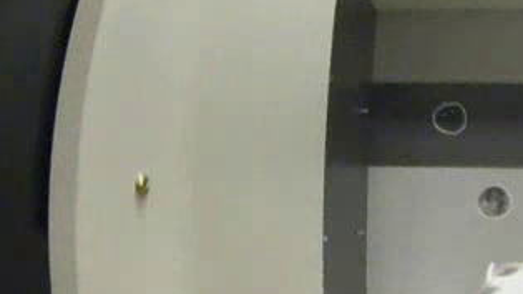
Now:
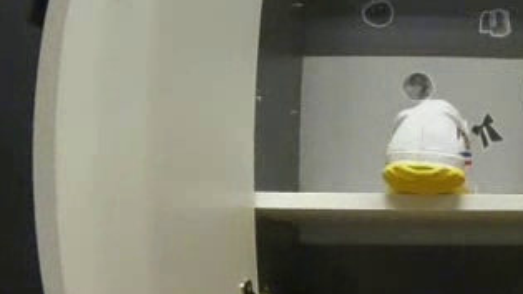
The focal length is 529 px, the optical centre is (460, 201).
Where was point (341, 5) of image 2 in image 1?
[409, 108]
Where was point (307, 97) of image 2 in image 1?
[374, 215]
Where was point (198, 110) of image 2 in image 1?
[258, 293]
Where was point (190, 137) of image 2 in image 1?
out of view
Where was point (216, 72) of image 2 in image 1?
[276, 239]
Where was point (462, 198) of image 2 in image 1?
out of view
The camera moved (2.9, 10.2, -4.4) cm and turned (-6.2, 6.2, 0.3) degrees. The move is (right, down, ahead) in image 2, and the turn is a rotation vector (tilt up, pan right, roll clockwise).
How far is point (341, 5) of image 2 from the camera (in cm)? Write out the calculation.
Match in image 1: (409, 108)
Lens distortion: too large to triangulate
Depth ≈ 68.2 cm
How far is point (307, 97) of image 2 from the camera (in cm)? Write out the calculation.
Match in image 1: (374, 215)
Lens distortion: too large to triangulate
Depth ≈ 69.9 cm
